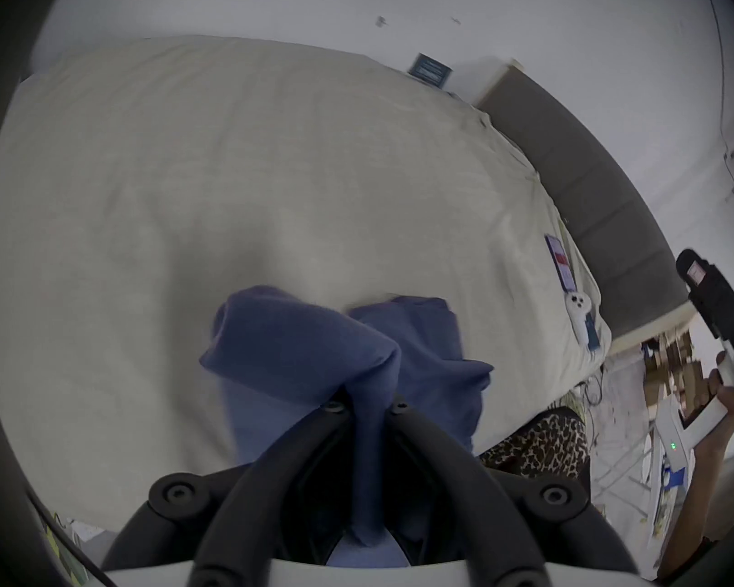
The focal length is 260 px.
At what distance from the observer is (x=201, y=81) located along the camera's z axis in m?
0.321

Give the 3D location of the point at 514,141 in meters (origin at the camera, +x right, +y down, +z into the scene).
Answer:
(0.571, -0.578, 0.768)

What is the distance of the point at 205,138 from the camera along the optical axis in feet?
0.910

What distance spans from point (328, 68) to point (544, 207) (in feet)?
2.477

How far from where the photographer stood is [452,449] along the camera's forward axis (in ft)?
0.215

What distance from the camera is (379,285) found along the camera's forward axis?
308 mm

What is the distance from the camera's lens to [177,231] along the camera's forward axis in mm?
223

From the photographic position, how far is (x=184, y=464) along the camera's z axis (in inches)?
5.90

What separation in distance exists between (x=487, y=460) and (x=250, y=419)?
0.509 m

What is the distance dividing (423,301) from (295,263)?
0.162 m

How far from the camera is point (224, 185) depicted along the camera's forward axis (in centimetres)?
26.6

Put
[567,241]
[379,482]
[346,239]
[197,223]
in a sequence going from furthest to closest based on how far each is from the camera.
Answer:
[567,241]
[346,239]
[197,223]
[379,482]

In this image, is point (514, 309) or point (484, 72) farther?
point (484, 72)

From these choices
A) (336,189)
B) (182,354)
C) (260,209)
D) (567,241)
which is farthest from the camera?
(567,241)

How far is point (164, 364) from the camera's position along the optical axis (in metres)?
0.175

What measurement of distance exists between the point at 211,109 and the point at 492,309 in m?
0.571

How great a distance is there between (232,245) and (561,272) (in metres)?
0.713

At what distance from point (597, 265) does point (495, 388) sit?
0.568m

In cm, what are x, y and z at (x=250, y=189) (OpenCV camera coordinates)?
(-14.5, -12.7, 28.0)

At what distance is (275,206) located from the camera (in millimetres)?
287

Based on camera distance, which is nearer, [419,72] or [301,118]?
[301,118]

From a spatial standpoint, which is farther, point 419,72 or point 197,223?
point 419,72

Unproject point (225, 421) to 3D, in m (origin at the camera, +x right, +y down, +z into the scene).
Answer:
(-0.120, 0.110, 0.182)
